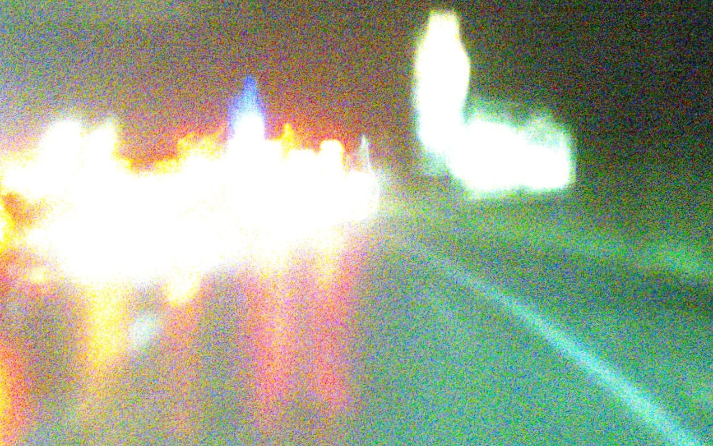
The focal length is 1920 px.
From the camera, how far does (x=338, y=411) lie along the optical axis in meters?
11.4

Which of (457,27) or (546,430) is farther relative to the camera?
(457,27)

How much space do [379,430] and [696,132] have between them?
22.9m

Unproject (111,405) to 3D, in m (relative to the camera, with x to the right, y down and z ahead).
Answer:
(-1.47, 1.09, 11.61)

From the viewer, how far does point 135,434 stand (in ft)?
34.5

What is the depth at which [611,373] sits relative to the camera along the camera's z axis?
531 inches

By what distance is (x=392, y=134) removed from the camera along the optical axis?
1634 inches

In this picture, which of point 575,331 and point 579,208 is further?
point 579,208

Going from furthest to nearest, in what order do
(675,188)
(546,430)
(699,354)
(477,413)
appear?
1. (675,188)
2. (699,354)
3. (477,413)
4. (546,430)

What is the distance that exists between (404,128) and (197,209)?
10.5 metres

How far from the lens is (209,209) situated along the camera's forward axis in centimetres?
3179

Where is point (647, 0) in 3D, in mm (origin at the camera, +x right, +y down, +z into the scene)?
(9174, -6942, 60212)

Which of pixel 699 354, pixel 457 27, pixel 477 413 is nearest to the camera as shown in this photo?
pixel 477 413

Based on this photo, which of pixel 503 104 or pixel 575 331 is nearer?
pixel 575 331

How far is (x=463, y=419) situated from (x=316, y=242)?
26.8m

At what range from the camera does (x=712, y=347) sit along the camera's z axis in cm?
1551

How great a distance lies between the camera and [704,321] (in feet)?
60.7

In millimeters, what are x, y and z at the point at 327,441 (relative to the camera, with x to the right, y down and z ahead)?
(-154, 1150, 10248)

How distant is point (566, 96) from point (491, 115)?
1.74m

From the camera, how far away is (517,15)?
135 feet

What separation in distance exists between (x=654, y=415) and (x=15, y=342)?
20.2 ft

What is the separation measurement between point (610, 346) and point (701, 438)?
4127mm

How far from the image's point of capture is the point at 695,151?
32656 millimetres
